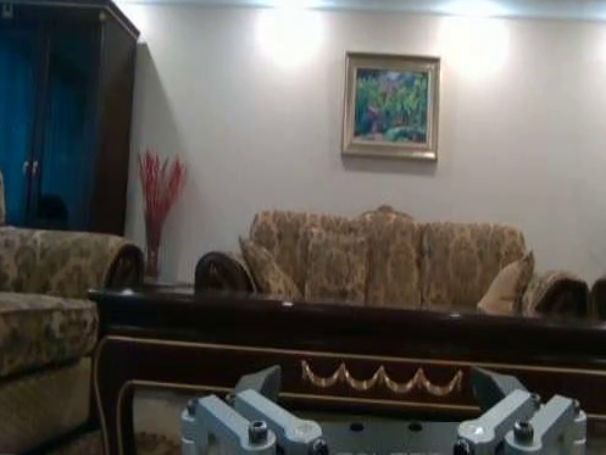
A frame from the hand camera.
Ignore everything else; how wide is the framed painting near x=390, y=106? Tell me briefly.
Roughly 2.6 feet.

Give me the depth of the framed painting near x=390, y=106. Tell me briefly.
Somewhere near 10.7 feet.

